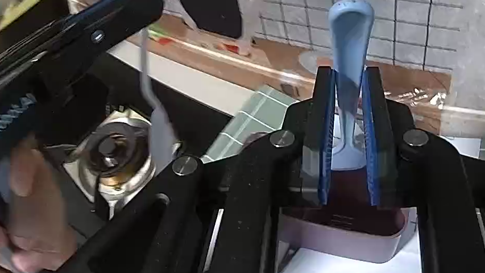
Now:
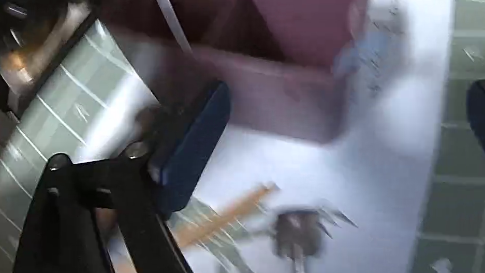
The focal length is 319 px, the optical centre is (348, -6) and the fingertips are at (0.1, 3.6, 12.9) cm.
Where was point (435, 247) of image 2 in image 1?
out of view
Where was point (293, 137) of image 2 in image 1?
[357, 259]
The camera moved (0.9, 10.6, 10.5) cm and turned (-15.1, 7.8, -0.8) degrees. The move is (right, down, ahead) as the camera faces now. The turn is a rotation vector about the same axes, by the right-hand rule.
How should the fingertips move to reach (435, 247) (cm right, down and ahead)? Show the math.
In image 1: out of view, so can't triangulate
Estimated depth ~ 16.8 cm
Right of the camera ~ 6.2 cm
Down from the camera ~ 18.1 cm
From the fingertips = (right, down, depth) - fingertips = (6.2, 18.1, 16.8) - (0.1, 3.6, 12.9) = (6.1, 14.5, 3.9) cm
Is that point where the fingertips would close? no
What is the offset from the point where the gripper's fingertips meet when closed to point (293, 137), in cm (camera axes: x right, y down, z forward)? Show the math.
In image 1: (357, 259)
Lens distortion: too large to triangulate
Estimated depth ~ 22.8 cm
Right of the camera ~ -4.3 cm
Down from the camera ~ 11.2 cm
From the fingertips = (right, down, depth) - fingertips = (-4.3, 11.2, 22.8) - (0.1, 3.6, 12.9) = (-4.4, 7.6, 9.9) cm
Is that point where the fingertips would close? no
